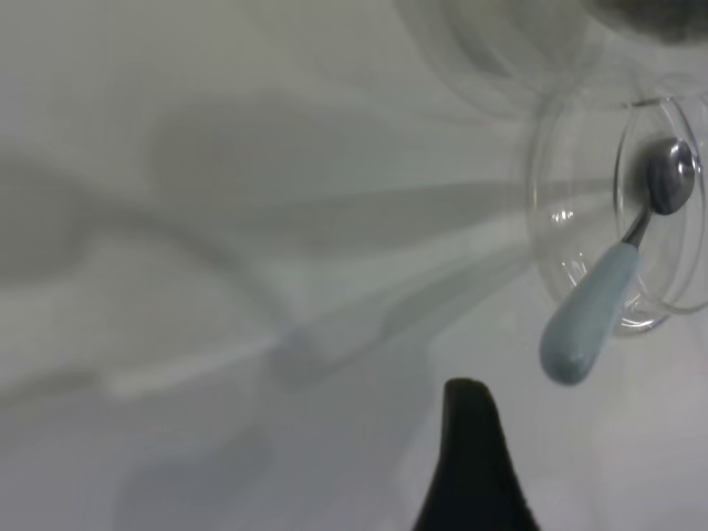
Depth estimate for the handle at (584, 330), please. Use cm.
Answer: The handle at (584, 330) sits about 14.7 cm away.
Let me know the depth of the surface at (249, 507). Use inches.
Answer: The depth is 6.2 in.
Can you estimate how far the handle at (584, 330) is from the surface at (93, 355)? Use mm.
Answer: They're about 103 mm apart.
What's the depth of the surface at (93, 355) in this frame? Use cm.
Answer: The depth is 13.7 cm.
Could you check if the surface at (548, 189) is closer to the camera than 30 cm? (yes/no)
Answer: Yes.
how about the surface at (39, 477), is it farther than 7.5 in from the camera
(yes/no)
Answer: No.
